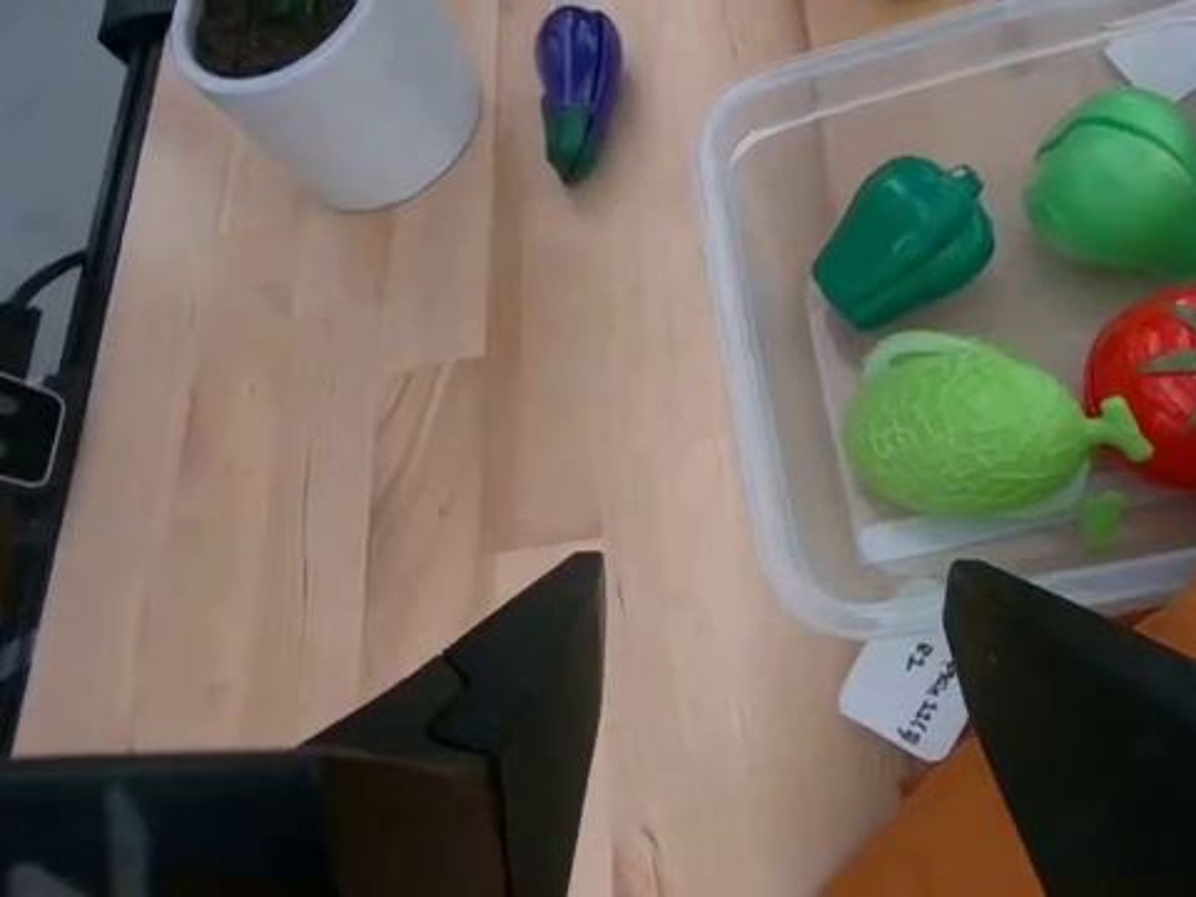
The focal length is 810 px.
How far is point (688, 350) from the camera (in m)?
0.296
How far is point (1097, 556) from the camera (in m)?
0.236
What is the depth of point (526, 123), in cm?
35.2
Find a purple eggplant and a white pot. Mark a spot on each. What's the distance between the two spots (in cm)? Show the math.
Purple eggplant: at (579, 36), depth ≈ 31.8 cm
White pot: at (362, 113), depth ≈ 31.0 cm
Gap across the image ≈ 8.9 cm
Depth gap = 31.8 − 31.0 = 0.8 cm
Total distance = √(gap across the image² + depth gap²) = √(8.9² + 0.8²) = 8.9 cm
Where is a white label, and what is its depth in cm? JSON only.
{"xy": [900, 701], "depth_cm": 22.8}
